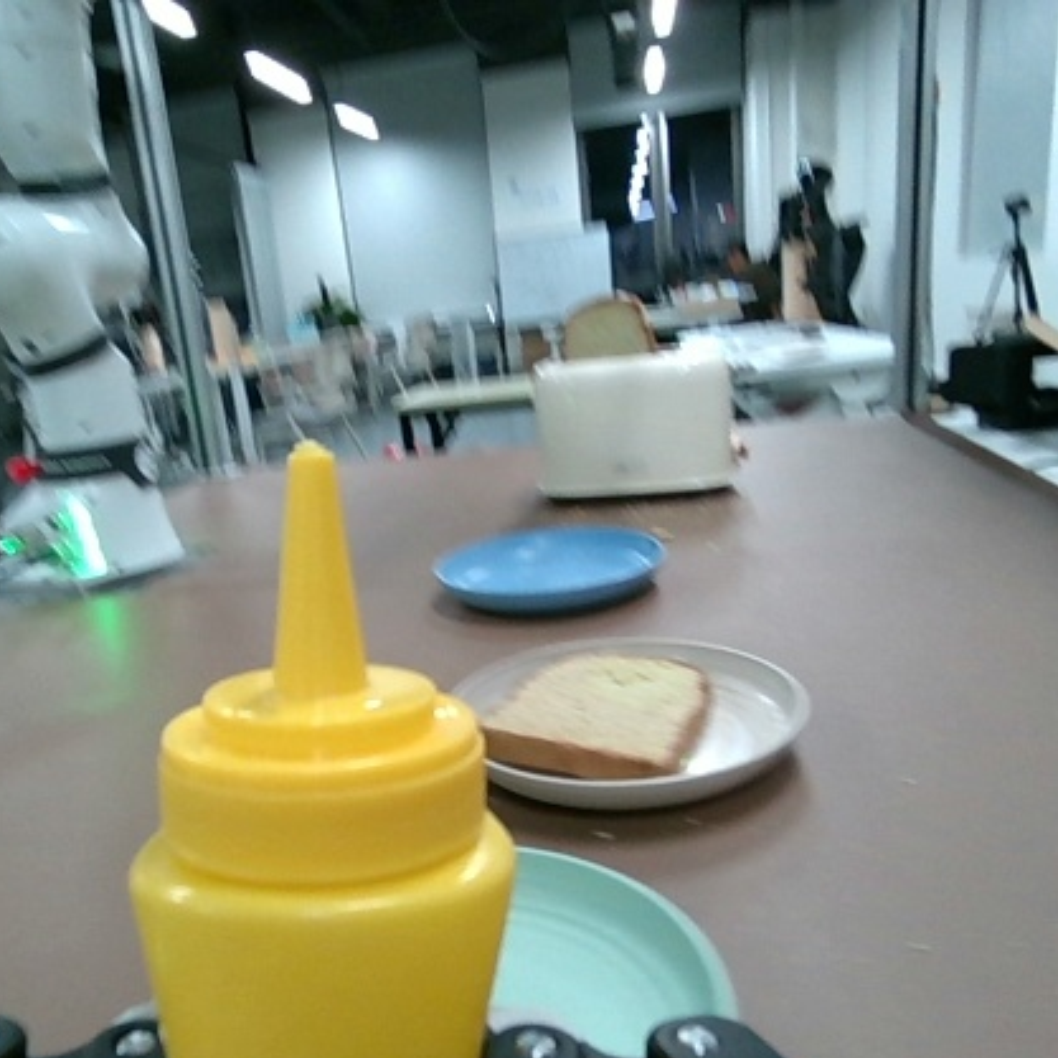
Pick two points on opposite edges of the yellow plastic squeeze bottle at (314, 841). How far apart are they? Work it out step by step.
Real span ≈ 3.7 cm
Edge pixels: (159, 812), (513, 878)
Span in pixels = √((513 − 159)² + (878 − 812)²) = 360 px
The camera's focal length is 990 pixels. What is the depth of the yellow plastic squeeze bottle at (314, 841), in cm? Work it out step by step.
Depth = focal length × real span ÷ span in pixels = 990 × 3.7 ÷ 360 = 10.2 cm
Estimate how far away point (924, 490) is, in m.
1.043
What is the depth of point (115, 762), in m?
0.619
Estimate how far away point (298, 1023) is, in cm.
9.4
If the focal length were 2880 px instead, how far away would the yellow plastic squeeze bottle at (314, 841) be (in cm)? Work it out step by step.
Depth = focal length × real span ÷ span in pixels = 2880 × 3.7 ÷ 360 = 29.6 cm
